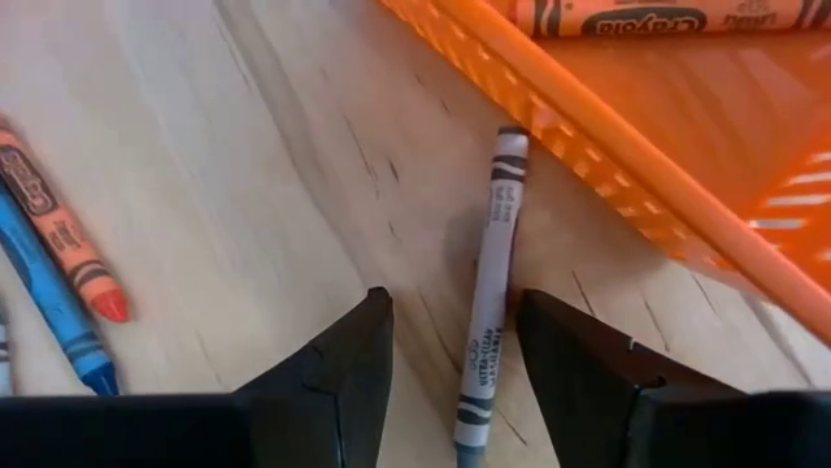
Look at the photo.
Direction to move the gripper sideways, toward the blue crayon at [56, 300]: left.
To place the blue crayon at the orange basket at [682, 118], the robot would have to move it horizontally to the right in the image.
